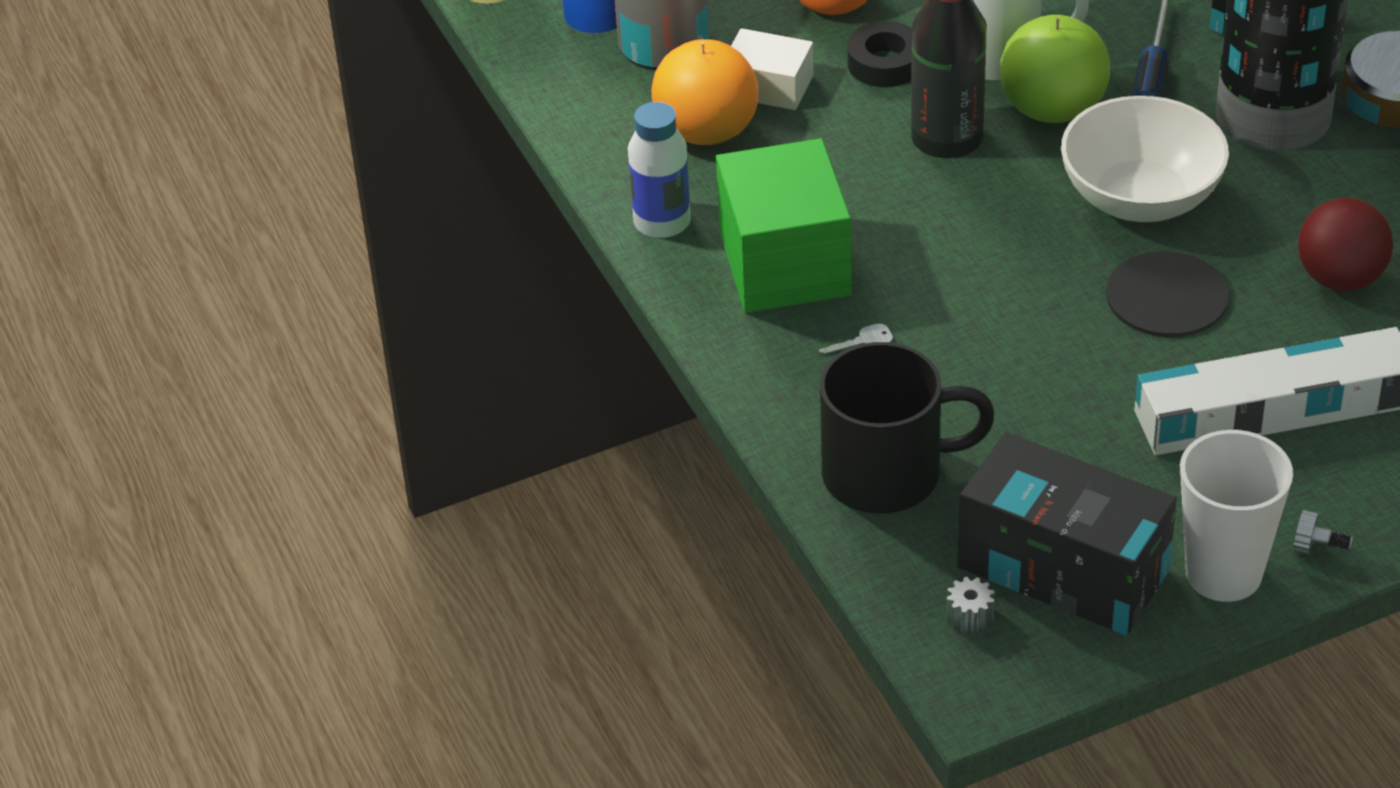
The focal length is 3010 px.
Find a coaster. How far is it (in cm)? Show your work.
Pixel: (1167, 294)
Edge pixels: (1106, 294), (1228, 294)
Span in the image = 1228 - 1106 = 122 px
True span ≈ 8.7 cm
Depth = focal length × true span / span in the image = 3010 × 8.7 / 122 = 214.6 cm
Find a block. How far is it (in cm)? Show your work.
Pixel: (777, 66)
Edge pixels: (764, 103), (776, 35)
Span in the image = √((776 - 764)² + (103 - 35)²) = 69 px
True span ≈ 5.5 cm
Depth = focal length × true span / span in the image = 3010 × 5.5 / 69 = 239.9 cm
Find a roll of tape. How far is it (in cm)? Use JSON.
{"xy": [877, 65], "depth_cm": 234.6}
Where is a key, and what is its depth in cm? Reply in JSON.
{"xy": [864, 336], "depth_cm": 215.2}
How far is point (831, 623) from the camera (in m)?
3.148
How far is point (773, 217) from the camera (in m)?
2.138
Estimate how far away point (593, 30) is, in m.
2.419
